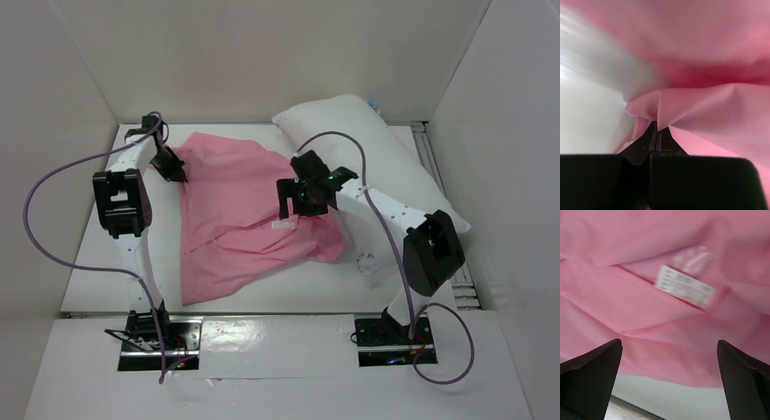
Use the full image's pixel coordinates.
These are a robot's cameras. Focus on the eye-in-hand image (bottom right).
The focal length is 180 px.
If the hand keeps moving straight where it points, how far until the fingertips are level with the label @ (x=685, y=286), in cm? Round it. Leave out the unit.
10
lateral offset of the label @ (x=685, y=286) from the gripper fingers, in cm? Round it.
2 to the right
